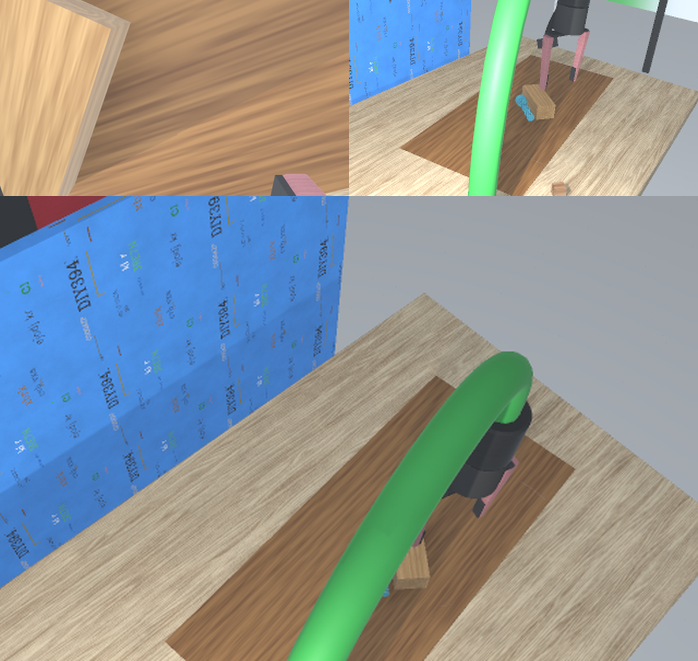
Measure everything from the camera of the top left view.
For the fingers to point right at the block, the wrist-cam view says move up.
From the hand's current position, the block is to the left.
